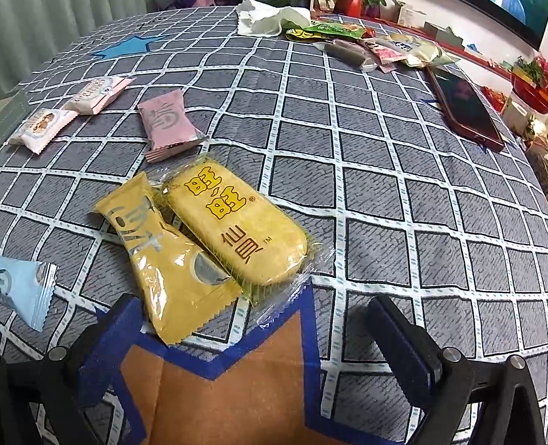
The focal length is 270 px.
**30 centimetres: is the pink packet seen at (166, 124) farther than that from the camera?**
no

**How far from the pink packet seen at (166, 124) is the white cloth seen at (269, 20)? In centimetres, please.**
About 25.6 centimetres apart.

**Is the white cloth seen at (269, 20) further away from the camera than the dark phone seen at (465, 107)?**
yes

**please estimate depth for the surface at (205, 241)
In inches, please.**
The depth is 4.6 inches.

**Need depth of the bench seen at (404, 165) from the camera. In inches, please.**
The depth is 6.6 inches.

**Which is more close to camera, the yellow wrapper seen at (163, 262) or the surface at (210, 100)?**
That would be the yellow wrapper seen at (163, 262).

